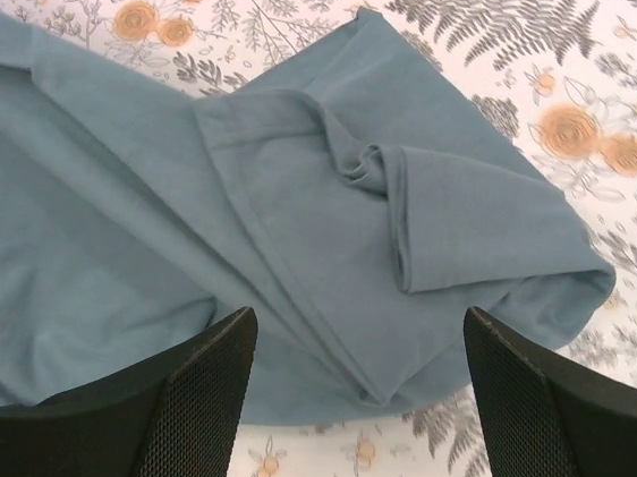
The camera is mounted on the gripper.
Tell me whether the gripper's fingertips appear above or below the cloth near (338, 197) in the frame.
Below.
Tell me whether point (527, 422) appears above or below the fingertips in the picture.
Below.
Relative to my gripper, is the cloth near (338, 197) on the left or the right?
Left.
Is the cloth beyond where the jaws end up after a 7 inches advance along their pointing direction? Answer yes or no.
no
